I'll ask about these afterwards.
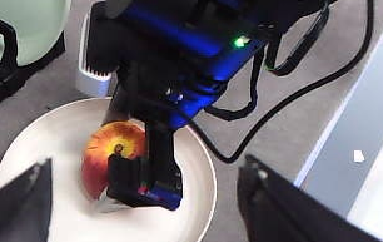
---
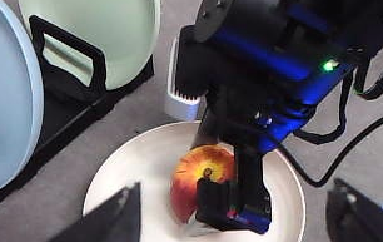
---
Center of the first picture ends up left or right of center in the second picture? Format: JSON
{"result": "right"}
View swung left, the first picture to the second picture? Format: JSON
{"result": "yes"}
